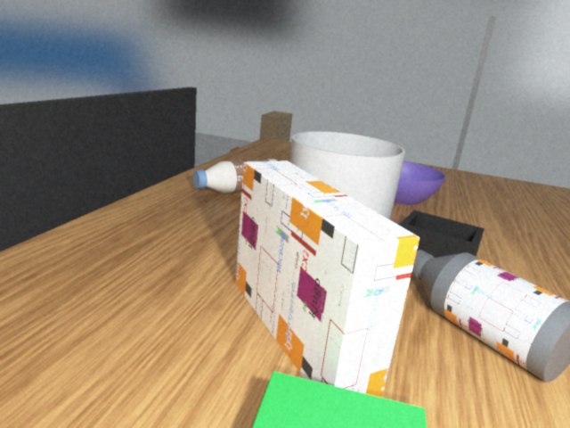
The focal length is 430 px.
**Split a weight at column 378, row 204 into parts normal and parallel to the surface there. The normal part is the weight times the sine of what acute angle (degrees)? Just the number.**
1

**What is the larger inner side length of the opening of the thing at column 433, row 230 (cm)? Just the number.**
8

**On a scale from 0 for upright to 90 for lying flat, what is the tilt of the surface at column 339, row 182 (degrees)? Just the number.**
1

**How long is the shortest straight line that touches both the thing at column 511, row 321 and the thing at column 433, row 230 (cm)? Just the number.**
8

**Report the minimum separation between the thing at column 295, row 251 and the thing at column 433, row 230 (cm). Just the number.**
20

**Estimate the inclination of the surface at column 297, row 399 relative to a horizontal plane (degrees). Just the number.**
0

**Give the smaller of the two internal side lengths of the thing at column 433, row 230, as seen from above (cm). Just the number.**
6

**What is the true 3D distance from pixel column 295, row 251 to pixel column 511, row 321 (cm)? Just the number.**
20

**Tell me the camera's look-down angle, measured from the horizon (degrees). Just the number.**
21

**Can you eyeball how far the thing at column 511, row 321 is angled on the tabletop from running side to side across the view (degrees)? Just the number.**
56

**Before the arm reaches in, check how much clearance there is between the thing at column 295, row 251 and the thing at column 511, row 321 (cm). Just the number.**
11

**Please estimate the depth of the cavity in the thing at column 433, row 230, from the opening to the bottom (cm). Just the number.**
3

